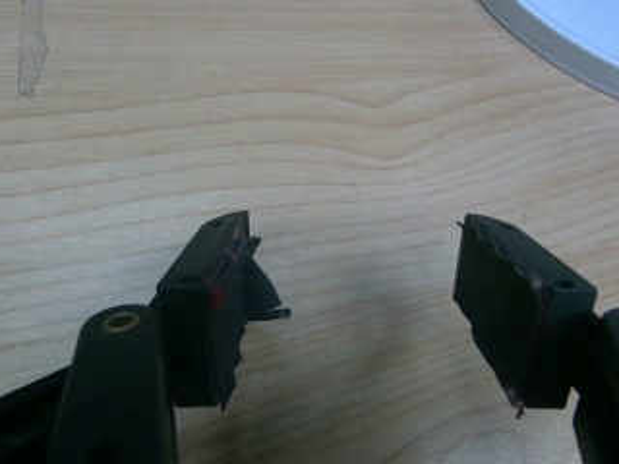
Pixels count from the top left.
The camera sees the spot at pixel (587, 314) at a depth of 0.070 metres.
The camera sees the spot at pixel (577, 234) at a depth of 0.150 metres.
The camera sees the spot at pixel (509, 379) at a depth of 0.080 metres.
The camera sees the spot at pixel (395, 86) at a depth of 0.174 metres.
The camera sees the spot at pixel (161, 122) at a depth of 0.149 metres.
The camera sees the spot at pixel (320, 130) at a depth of 0.157 metres.
